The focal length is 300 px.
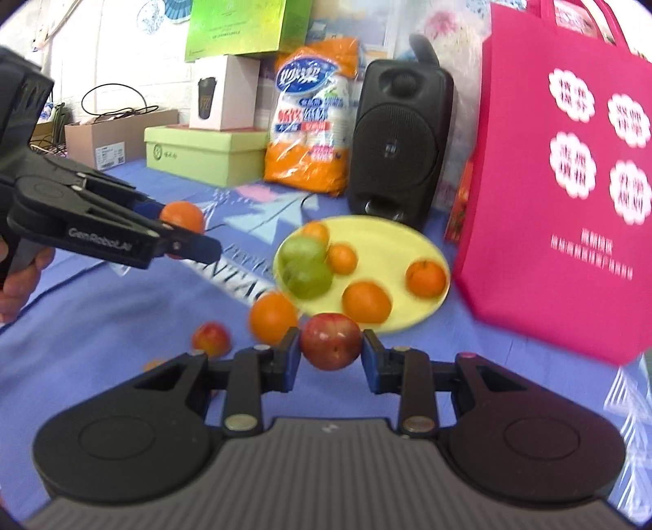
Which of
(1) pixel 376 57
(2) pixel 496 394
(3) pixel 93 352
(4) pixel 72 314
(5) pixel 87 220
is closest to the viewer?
(2) pixel 496 394

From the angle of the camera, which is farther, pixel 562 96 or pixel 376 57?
pixel 376 57

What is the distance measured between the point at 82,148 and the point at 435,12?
82.5 centimetres

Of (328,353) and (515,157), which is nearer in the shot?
(328,353)

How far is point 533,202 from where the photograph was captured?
0.805 ft

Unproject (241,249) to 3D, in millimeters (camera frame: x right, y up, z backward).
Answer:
(-103, 14, -348)

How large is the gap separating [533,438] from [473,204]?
27.3cm

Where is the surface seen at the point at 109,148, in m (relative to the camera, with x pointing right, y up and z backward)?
(-0.519, 0.268, -0.543)

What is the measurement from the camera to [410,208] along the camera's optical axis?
389mm

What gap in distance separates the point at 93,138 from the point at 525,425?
0.798 meters

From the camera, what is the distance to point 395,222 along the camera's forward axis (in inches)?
16.08

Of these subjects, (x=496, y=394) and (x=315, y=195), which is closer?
(x=496, y=394)

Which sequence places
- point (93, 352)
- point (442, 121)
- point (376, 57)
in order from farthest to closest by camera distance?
1. point (376, 57)
2. point (442, 121)
3. point (93, 352)

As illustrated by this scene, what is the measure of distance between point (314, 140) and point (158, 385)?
1.474 ft

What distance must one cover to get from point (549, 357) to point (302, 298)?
25.7cm

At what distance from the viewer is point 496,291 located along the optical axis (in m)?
0.254

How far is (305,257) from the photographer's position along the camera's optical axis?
297 mm

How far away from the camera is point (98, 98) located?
85.6cm

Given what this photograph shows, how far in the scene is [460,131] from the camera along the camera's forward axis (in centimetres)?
42.5

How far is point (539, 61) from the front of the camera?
23.8cm

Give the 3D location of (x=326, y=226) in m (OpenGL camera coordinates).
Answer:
(-0.003, 0.041, -0.356)

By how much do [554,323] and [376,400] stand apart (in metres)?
0.198

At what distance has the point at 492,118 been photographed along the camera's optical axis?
0.251 metres
